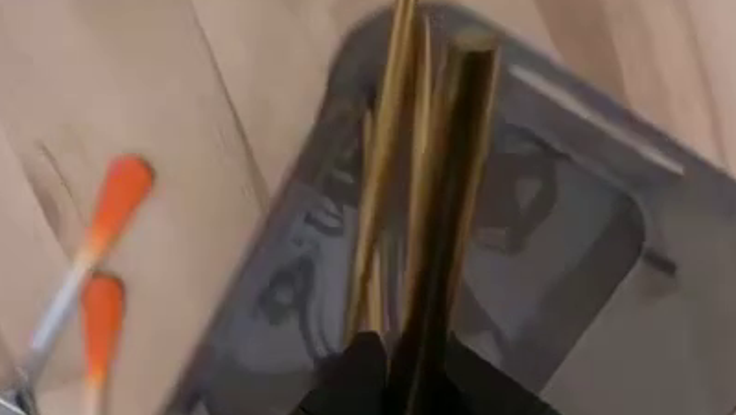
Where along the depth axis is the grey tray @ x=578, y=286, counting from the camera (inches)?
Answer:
9.2 inches
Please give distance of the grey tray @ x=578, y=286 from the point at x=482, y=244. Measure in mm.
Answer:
41 millimetres
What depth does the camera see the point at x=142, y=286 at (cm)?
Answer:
24.4 centimetres
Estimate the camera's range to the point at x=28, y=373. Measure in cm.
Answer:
25.3 centimetres
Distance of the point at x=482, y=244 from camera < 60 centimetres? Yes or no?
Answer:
yes
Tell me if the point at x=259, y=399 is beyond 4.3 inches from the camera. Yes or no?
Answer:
yes
